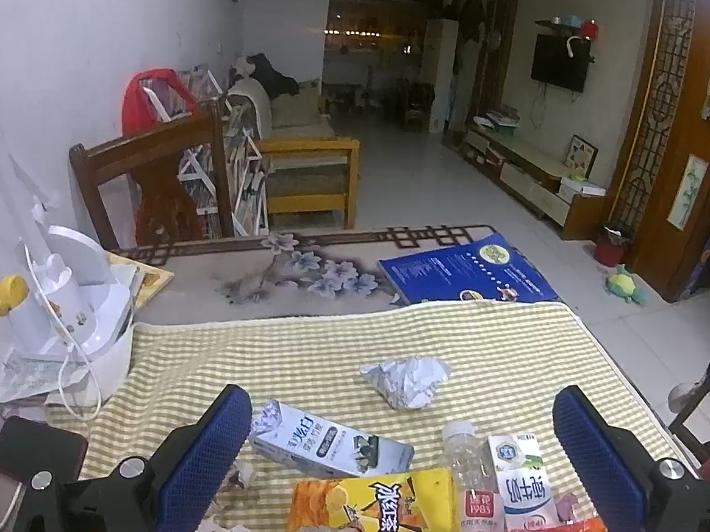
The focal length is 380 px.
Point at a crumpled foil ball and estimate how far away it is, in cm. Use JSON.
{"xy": [409, 382], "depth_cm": 37.3}
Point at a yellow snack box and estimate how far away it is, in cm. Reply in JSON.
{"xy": [385, 510], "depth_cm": 23.7}
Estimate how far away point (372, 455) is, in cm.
30.8
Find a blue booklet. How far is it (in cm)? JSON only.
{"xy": [464, 272], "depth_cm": 61.5}
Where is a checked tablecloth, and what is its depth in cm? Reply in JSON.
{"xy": [311, 358], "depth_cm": 43.8}
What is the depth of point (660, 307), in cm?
200.1
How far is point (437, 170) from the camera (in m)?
3.431
